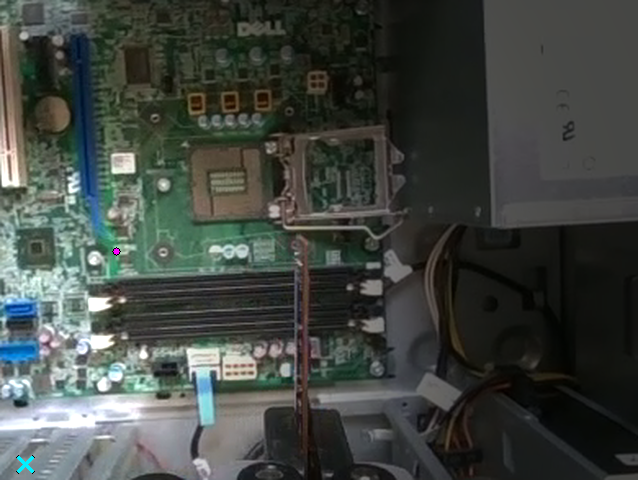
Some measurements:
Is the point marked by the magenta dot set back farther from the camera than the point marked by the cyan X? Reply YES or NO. YES
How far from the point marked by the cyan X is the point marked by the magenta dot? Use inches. 4.8 in
